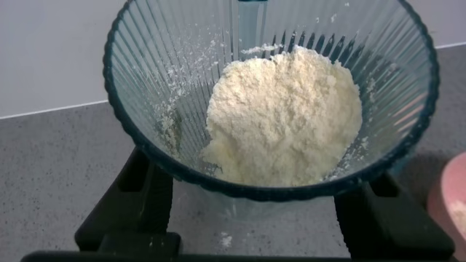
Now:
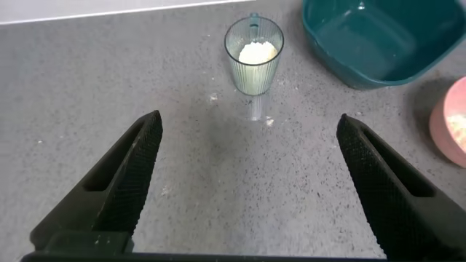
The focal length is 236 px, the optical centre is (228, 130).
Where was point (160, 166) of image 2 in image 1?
out of view
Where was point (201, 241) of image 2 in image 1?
out of view
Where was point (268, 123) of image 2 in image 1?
[225, 242]
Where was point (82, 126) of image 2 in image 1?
out of view
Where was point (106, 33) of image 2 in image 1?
[18, 141]
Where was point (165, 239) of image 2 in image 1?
out of view
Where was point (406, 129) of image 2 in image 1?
hidden
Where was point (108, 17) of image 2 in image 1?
[25, 121]
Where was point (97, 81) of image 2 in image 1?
out of view
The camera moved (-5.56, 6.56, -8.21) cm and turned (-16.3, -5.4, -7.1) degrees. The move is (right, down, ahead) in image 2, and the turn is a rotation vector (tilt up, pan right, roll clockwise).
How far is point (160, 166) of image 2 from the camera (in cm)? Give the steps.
Same point in image 1: out of view, so can't triangulate
Estimated depth ~ 39.6 cm
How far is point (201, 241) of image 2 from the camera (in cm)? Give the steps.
Same point in image 1: out of view, so can't triangulate
Estimated depth ~ 35.3 cm
